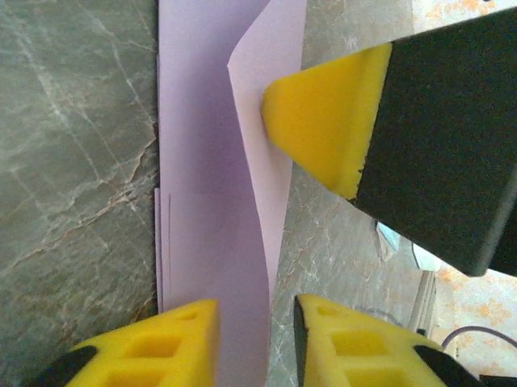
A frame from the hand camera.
Is the paper at pixel column 224, row 177 further left than the gripper is?
Yep
how far do the fingers have to go forward to get to the paper at pixel column 224, row 177
~2.2 centimetres
